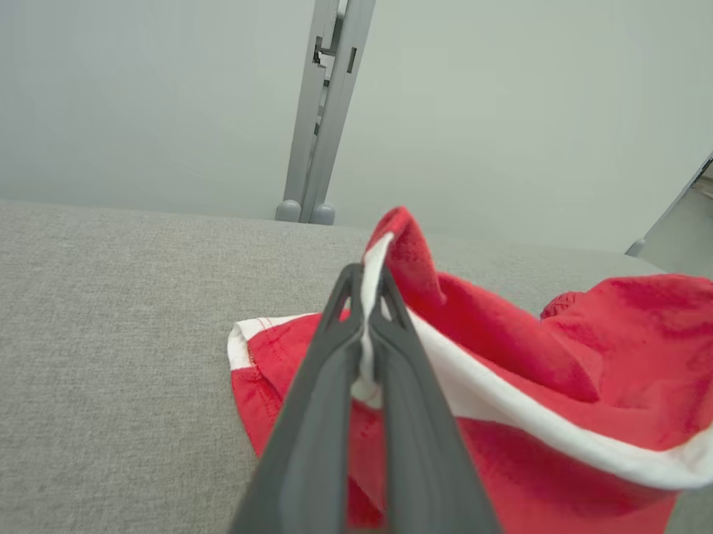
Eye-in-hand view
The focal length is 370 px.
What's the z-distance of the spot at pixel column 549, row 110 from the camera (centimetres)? Close to 66.9 cm.
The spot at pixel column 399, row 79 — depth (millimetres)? Close to 558 mm.
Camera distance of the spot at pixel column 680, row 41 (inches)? About 25.7 in.
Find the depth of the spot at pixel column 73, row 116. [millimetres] Estimated at 463 mm.
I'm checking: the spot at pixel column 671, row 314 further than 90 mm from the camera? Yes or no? Yes.
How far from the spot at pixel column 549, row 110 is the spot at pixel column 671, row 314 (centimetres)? The distance is about 58.5 cm.
